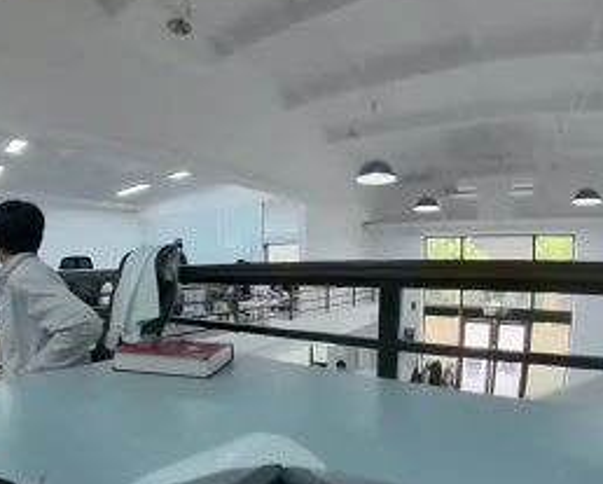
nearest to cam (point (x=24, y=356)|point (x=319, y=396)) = point (x=319, y=396)
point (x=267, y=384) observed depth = 725 millimeters
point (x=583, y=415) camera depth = 490 millimeters
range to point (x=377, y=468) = 381 millimeters
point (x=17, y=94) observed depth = 2699 millimeters
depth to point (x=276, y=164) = 5363 millimeters
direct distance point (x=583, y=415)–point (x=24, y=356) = 1498 millimeters
